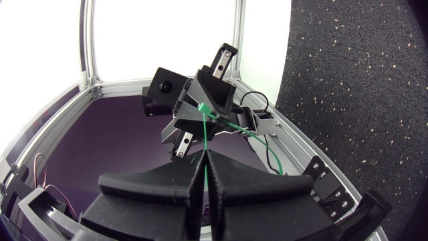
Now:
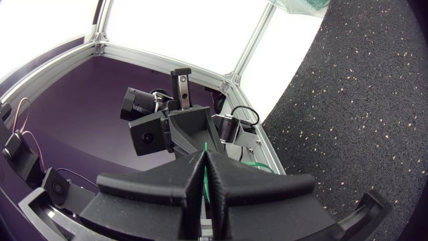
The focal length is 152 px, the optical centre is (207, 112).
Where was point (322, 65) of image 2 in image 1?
[308, 28]
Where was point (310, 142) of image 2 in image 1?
[327, 104]
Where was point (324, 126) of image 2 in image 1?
[334, 83]
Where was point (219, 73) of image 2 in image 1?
hidden
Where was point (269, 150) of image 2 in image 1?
[291, 129]
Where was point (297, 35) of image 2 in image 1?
[275, 10]
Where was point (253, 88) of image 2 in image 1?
[255, 76]
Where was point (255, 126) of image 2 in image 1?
[268, 110]
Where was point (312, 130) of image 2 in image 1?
[324, 91]
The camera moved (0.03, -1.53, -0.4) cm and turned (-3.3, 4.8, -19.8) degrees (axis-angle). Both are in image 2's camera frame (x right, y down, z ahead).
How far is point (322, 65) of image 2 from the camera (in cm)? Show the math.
Same point in image 1: (308, 28)
Lens distortion: too large to triangulate
Estimated depth ~ 29.1 cm
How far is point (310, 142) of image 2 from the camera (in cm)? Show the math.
Same point in image 1: (327, 104)
Lens distortion: too large to triangulate
Estimated depth ~ 28.6 cm
